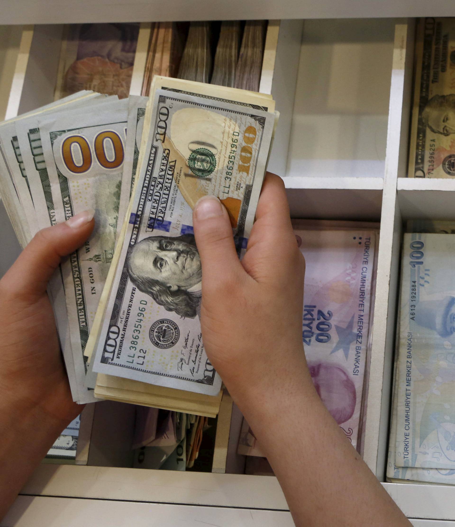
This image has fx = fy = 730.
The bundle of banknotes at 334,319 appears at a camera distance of 49cm.
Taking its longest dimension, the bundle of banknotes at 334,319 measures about 15cm.
